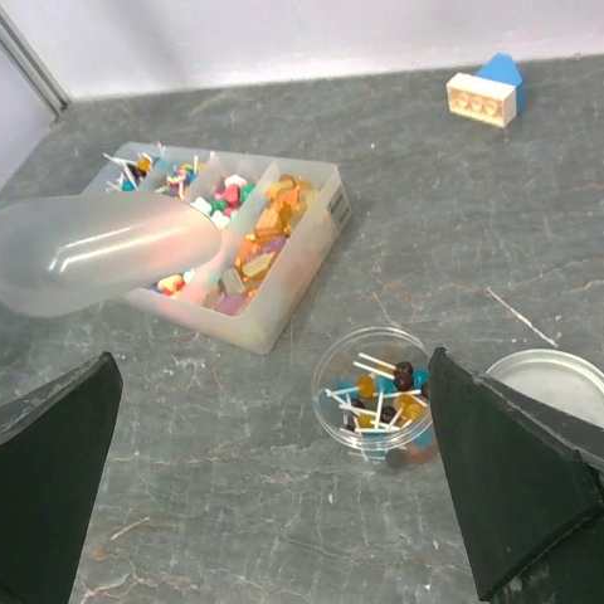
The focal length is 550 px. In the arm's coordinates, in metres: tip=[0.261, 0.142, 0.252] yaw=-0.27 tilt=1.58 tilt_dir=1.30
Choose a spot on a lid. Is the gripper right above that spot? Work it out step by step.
Lid: pixel (553, 376)
Where the gripper would land: (414, 571)
Gap right in the image ≈ 0.110 m
Gap up in the image ≈ 0.109 m
Image right, in the arm's axes = (cos(yaw), sin(yaw)) = (cos(-0.27), sin(-0.27)) = (0.964, -0.267)
Image up, in the arm's axes = (-sin(yaw), cos(yaw)) = (0.267, 0.964)
Move = gap right · image right + gap up · image up = 0.110 · (0.964, -0.267) + 0.109 · (0.267, 0.964) = (0.135, 0.076) m
Target = tip + move = (0.261, 0.142) + (0.135, 0.076) = (0.396, 0.218) m
Length of the move = √(0.135² + 0.076²) = 0.155 m
Lined up (within 0.02 m)? 0.155 ≥ 0.02, so no
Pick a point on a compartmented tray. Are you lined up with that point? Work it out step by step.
Compartmented tray: pixel (252, 327)
Where the gripper would land: (414, 571)
Gap right in the image ≈ -0.092 m
Gap up in the image ≈ 0.176 m
Image right, in the arm's axes = (cos(yaw), sin(yaw)) = (cos(-0.27), sin(-0.27)) = (0.964, -0.267)
Image up, in the arm's axes = (-sin(yaw), cos(yaw)) = (0.267, 0.964)
Move = gap right · image right + gap up · image up = -0.092 · (0.964, -0.267) + 0.176 · (0.267, 0.964) = (-0.042, 0.194) m
Target = tip + move = (0.261, 0.142) + (-0.042, 0.194) = (0.219, 0.336) m
Length of the move = √((-0.042)² + 0.194²) = 0.198 m
Lined up (within 0.02 m)? 0.198 ≥ 0.02, so no
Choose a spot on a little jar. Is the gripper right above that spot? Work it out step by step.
Little jar: pixel (375, 346)
Where the gripper would land: (414, 571)
Gap right in the image ≈ -0.004 m
Gap up in the image ≈ 0.161 m
Image right, in the arm's axes = (cos(yaw), sin(yaw)) = (cos(-0.27), sin(-0.27)) = (0.964, -0.267)
Image up, in the arm's axes = (-sin(yaw), cos(yaw)) = (0.267, 0.964)
Move = gap right · image right + gap up · image up = -0.004 · (0.964, -0.267) + 0.161 · (0.267, 0.964) = (0.039, 0.156) m
Target = tip + move = (0.261, 0.142) + (0.039, 0.156) = (0.300, 0.298) m
Length of the move = √(0.039² + 0.156²) = 0.161 m
Lined up (within 0.02 m)? 0.161 ≥ 0.02, so no
